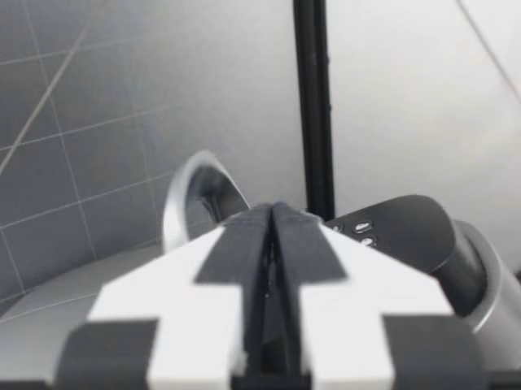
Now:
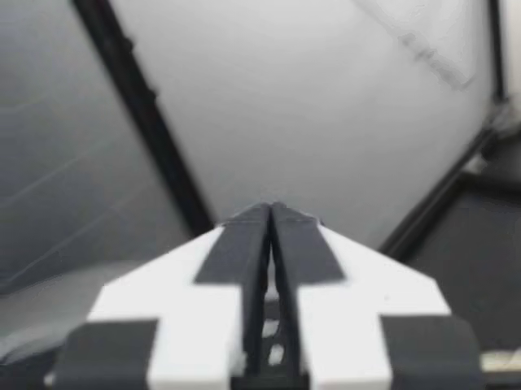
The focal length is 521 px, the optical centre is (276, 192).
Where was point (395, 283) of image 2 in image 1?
on the gripper
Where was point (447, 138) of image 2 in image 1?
out of view
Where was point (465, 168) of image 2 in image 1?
out of view
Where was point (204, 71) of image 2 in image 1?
[367, 103]
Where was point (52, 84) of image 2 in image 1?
[257, 79]
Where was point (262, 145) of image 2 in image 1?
[392, 181]
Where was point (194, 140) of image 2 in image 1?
[342, 158]
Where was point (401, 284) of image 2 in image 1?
on the gripper
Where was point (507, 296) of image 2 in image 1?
out of view
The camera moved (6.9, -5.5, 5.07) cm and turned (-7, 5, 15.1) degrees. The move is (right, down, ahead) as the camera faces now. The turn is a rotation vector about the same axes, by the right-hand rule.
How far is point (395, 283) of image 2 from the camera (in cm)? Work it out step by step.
In image 1: it moves with the camera, so can't triangulate
Depth by eye ≈ 7.0 cm
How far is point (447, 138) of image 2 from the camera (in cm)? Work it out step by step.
In image 1: out of view, so can't triangulate
Depth by eye ≈ 68.6 cm
